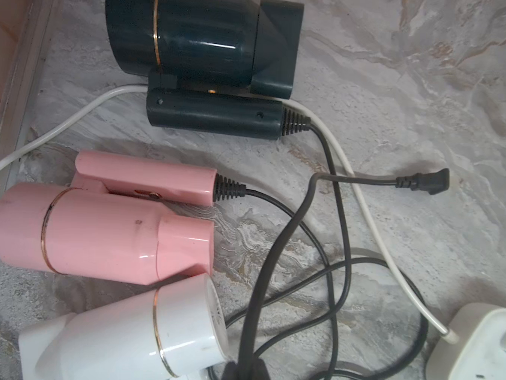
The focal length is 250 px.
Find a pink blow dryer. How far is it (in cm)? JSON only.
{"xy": [82, 229], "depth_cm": 18.0}
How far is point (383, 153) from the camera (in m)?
0.253
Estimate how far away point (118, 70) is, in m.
0.254
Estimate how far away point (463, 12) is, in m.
0.266
